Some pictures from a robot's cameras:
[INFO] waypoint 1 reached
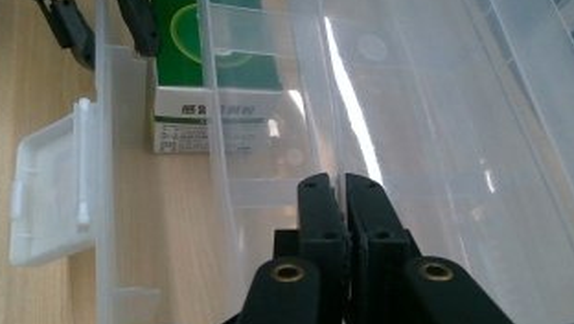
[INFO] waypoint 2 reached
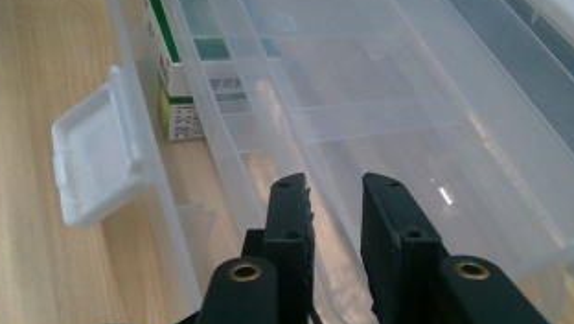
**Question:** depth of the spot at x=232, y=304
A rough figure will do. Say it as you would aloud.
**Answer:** six centimetres

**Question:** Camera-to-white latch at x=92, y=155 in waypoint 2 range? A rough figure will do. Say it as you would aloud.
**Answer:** twenty-one centimetres

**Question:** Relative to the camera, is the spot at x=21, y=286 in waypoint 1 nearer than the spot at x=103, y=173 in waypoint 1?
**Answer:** no

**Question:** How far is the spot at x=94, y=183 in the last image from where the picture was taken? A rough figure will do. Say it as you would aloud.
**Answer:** twenty centimetres

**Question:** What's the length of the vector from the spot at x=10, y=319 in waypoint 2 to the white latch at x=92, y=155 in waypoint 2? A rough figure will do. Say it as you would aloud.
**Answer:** ten centimetres

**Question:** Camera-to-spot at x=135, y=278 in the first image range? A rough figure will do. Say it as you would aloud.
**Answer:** twenty-five centimetres

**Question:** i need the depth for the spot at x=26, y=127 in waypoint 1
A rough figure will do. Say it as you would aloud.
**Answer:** twenty-eight centimetres

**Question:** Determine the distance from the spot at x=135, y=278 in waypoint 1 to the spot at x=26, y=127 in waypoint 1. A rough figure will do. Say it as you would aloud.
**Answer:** thirteen centimetres

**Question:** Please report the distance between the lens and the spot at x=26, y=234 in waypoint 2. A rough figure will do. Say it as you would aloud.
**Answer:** twenty-four centimetres

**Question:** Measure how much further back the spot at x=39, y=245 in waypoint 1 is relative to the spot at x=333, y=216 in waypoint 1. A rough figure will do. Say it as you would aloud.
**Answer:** ten centimetres

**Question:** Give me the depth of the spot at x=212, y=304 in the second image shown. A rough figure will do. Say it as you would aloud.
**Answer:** six centimetres

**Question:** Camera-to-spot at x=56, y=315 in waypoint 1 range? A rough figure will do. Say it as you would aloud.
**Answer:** twenty-three centimetres

